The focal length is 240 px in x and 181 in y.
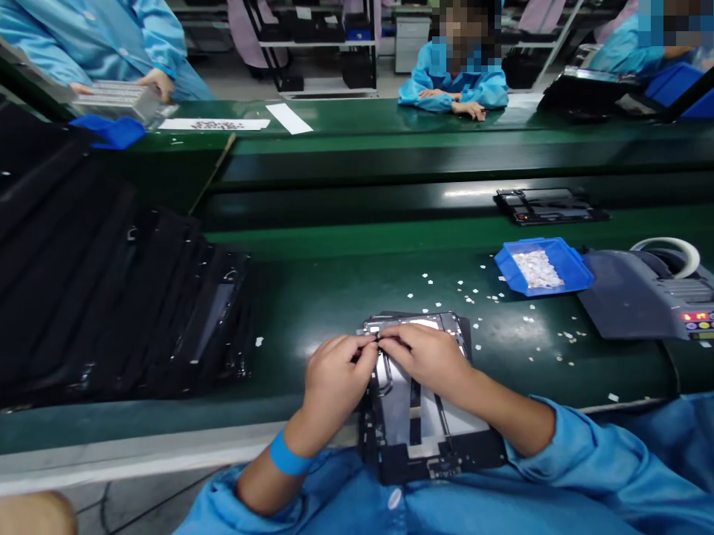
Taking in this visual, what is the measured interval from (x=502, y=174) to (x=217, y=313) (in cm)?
116.2

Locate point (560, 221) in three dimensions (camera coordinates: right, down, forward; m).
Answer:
(0.501, -0.150, 0.510)

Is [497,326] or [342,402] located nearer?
[342,402]

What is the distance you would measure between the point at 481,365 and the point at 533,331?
0.13 meters

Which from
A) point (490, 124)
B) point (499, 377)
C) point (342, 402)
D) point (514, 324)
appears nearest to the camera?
point (342, 402)

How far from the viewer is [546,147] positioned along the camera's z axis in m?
0.88

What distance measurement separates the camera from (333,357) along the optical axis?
0.28 m

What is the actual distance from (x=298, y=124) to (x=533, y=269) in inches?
37.97

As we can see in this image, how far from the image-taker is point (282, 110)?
928mm

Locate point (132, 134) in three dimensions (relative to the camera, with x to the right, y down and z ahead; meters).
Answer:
(-0.645, -0.513, 0.799)

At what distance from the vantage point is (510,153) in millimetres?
874

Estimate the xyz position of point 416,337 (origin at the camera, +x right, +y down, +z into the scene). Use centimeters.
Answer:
(7.3, 11.0, 27.6)

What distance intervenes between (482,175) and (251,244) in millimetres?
958

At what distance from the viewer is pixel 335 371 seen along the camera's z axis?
273 millimetres

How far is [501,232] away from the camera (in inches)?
20.13

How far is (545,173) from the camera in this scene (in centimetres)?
96.7

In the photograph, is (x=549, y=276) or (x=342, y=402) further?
(x=549, y=276)

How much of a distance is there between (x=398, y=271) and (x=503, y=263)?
0.692 ft

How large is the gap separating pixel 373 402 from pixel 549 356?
0.996 feet

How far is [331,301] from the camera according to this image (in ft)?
1.48

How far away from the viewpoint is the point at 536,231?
19.78 inches

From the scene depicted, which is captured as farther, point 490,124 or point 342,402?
point 490,124

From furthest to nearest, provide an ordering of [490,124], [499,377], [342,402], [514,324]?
[490,124]
[514,324]
[499,377]
[342,402]
